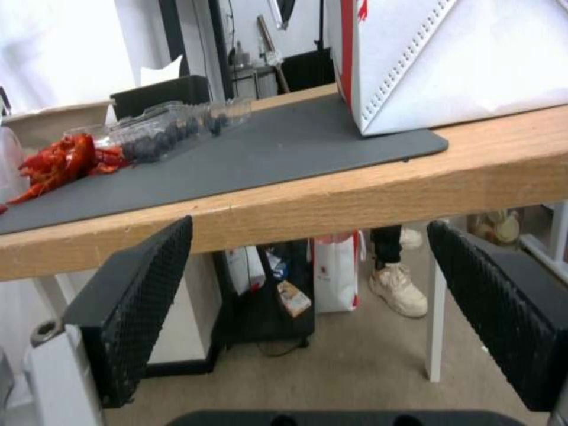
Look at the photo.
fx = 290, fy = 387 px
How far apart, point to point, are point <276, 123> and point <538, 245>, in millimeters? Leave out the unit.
1419
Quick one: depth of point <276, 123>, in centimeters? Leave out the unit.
40.3
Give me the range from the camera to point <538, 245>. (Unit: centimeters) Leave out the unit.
125.4
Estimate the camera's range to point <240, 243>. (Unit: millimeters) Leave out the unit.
193
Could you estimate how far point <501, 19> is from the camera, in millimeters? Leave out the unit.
212
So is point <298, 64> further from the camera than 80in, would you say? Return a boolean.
True
